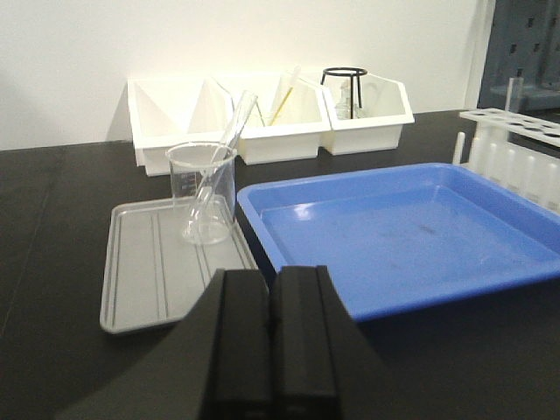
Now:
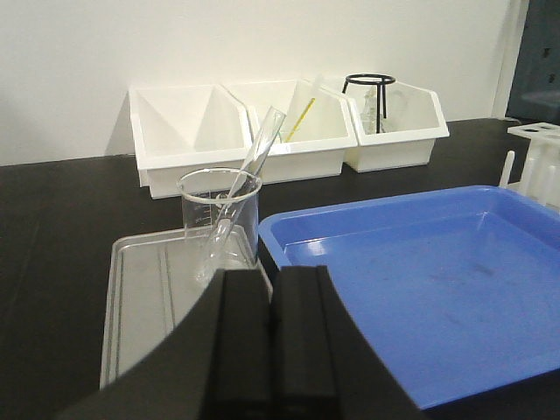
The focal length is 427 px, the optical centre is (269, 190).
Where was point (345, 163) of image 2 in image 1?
[321, 146]
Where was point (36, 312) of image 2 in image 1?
[48, 260]
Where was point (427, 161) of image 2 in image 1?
[396, 145]
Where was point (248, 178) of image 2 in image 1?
[227, 151]
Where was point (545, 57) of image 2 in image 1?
[512, 52]
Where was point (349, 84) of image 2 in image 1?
[326, 76]
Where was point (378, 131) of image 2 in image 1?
[351, 118]
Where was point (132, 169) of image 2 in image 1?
[130, 152]
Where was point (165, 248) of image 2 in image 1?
[157, 213]
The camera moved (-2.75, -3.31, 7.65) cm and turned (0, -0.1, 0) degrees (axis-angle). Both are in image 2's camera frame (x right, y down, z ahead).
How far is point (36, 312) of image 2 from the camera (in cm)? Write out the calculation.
In image 1: (48, 260)
Lens distortion: small
Corrected for the turn = (48, 260) rotated by (0, 0.1, 0) degrees = (49, 260)
Shift in y = 260 - 312 = -52 px
Pixels from centre = 260 - 190 = 70 px
Depth = (focal length * move down - pixels from centre * move ahead) / shift = (427 * (-3.31) - 70 * 7.65) / (-52) = (-1413.37 - 535.5) / (-52) = -1948.87 / (-52) = 37.5 cm
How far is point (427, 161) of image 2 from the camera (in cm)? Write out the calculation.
In image 1: (396, 145)
Lens distortion: small
Corrected for the turn = (396, 145) rotated by (0, 0.1, 0) degrees = (397, 145)
Shift in x = 397 - 427 = -30 px
Pixels from centre = 397 - 269 = 128 px
Depth = (focal length * move right - pixels from centre * move ahead) / shift = (427 * (-2.75) - 128 * 7.65) / (-30) = (-1174.25 - 979.2) / (-30) = -2153.45 / (-30) = 71.8 cm
